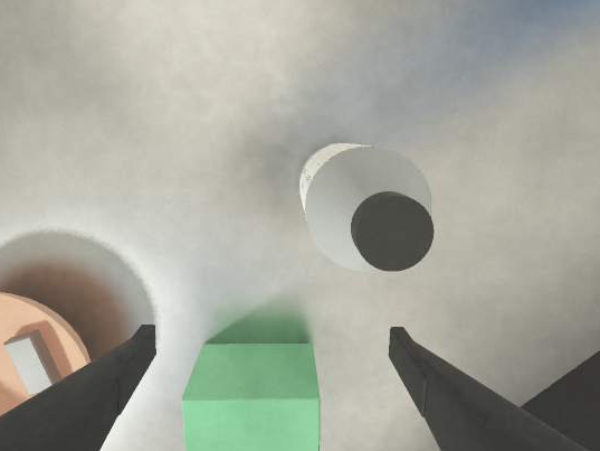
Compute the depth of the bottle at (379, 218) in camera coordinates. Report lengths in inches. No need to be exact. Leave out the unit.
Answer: 6
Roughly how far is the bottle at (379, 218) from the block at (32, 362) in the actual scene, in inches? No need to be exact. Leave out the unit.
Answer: 12
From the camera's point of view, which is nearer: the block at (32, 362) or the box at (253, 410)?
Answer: box
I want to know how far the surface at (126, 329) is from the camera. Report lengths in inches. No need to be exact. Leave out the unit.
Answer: 13
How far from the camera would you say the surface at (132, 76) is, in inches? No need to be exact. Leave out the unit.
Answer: 12
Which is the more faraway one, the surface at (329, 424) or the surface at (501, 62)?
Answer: surface at (329, 424)
